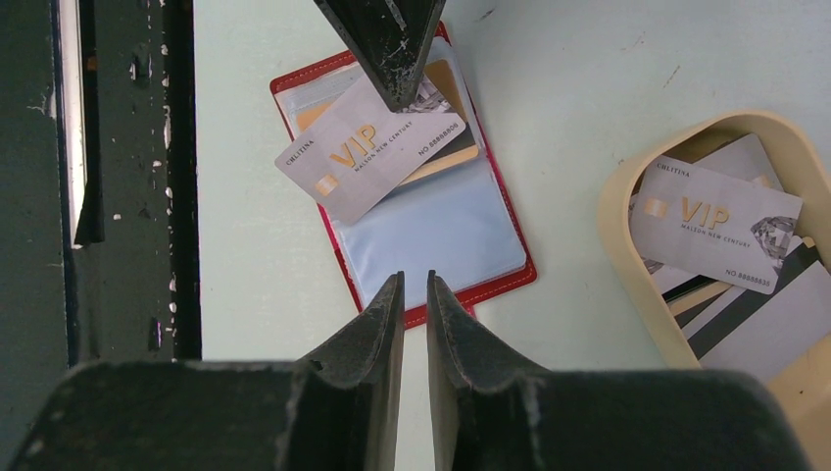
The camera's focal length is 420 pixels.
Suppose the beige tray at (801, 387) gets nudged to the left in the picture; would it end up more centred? Yes.
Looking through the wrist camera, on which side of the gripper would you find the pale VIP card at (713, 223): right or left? Right.
